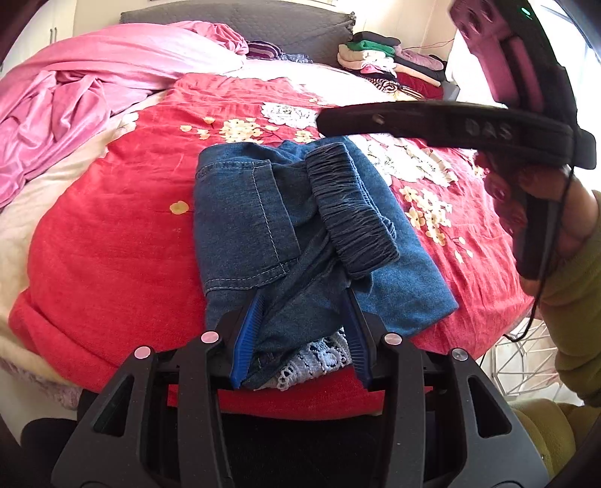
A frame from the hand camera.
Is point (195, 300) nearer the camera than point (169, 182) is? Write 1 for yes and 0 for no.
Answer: 1
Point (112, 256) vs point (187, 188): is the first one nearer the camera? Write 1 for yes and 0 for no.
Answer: 1
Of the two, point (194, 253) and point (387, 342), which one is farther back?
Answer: Point (194, 253), by depth.
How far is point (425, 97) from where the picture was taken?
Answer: Estimated at 148.3 cm.
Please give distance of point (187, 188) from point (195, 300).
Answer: Roughly 11.9 cm in a straight line.
